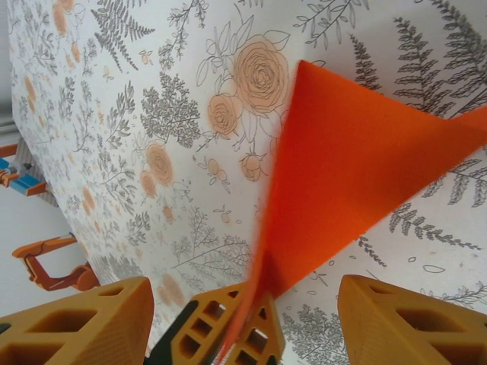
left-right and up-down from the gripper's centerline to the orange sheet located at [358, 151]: 4.7 cm to the right, then 2.8 cm up.
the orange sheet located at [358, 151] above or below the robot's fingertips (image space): Above.
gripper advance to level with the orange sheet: 5.0 cm.
